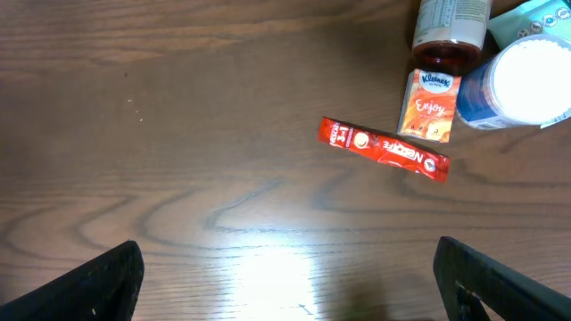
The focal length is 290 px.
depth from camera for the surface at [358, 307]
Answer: 0.350 m
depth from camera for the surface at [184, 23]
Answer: 0.374 m
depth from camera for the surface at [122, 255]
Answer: 0.087 m
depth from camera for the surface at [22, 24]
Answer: 0.399 m
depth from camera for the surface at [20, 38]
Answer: 0.399 m
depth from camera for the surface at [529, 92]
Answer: 0.256 m
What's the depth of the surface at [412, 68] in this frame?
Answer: 0.344 m
